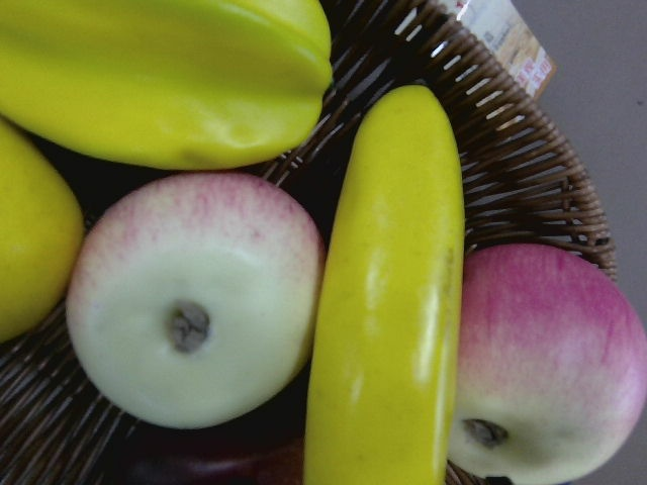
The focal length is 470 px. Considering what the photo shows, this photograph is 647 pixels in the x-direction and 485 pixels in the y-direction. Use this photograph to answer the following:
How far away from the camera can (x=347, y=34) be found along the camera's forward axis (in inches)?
6.37

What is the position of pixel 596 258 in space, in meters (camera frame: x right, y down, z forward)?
(0.106, 0.007, 0.182)

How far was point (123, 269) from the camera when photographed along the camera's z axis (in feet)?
0.389

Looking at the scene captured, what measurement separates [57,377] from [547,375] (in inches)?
7.08

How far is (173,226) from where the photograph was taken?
120mm

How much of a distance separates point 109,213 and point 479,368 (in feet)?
0.379

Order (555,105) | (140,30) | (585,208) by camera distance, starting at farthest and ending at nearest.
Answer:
(555,105)
(585,208)
(140,30)

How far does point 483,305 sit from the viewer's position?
0.146 m

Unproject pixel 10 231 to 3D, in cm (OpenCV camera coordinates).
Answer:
(-7.5, -0.2, 11.2)

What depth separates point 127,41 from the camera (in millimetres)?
112

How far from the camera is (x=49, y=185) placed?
0.123m

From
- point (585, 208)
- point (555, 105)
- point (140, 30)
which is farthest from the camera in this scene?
point (555, 105)

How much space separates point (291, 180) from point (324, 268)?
59 mm

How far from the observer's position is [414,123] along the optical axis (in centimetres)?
13.7

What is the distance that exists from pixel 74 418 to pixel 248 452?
8.3cm

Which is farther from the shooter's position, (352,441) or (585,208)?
(585,208)

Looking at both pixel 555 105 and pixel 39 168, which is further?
pixel 555 105

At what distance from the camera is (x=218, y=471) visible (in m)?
0.151

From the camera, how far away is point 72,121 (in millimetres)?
118

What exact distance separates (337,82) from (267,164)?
1.61 inches

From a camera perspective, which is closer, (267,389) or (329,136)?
(267,389)

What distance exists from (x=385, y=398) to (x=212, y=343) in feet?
0.153

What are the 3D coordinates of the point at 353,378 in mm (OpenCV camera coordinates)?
(7, 34, 116)
